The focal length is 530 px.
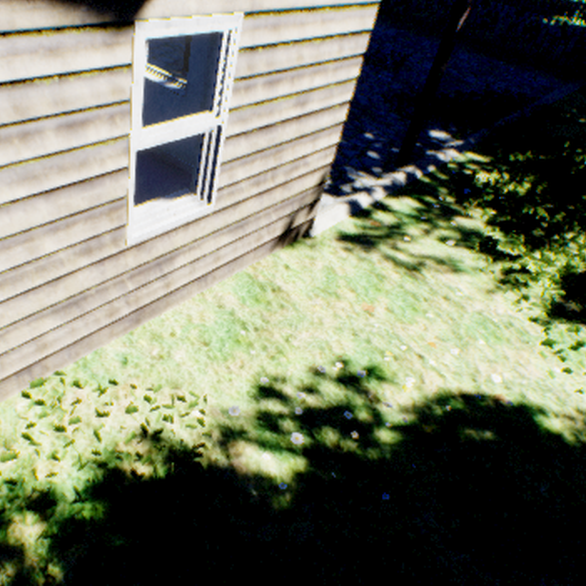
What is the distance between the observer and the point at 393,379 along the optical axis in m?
5.14

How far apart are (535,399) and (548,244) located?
342 centimetres

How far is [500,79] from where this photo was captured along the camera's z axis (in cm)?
1613

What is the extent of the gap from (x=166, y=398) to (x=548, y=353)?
4149 millimetres

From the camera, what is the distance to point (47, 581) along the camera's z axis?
293 centimetres

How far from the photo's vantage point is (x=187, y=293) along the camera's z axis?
208 inches

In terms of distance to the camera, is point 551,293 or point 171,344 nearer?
point 171,344

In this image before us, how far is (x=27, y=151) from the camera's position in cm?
305

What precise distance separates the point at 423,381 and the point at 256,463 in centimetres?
199

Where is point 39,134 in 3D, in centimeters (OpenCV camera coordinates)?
(-150, -93, 307)

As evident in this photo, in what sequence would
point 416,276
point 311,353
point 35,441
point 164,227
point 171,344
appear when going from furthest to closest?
point 416,276 → point 311,353 → point 171,344 → point 164,227 → point 35,441

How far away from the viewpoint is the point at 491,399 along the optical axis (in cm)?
524

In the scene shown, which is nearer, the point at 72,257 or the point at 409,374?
the point at 72,257

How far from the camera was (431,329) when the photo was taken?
592 centimetres

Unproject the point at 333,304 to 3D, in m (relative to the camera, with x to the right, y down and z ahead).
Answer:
(0.41, 0.15, 5.88)

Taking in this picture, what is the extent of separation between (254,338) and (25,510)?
255 cm

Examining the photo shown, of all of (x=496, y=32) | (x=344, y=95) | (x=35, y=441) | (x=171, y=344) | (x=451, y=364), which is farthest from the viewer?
(x=496, y=32)

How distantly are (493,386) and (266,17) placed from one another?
12.7ft

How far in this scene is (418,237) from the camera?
7.55m

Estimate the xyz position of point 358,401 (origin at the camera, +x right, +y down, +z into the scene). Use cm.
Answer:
(56, 98, 479)

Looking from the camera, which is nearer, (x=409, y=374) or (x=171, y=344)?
(x=171, y=344)

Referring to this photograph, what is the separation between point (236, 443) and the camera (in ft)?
13.4

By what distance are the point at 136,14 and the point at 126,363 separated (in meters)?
2.64
